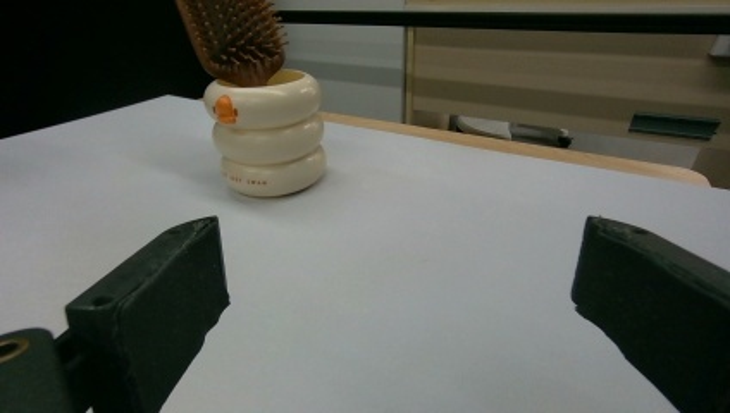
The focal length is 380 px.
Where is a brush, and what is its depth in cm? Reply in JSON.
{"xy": [233, 35], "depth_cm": 31.8}
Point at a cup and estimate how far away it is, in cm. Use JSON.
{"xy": [267, 131], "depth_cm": 31.4}
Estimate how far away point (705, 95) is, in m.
1.087
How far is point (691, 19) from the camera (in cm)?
81.5
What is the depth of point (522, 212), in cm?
31.4
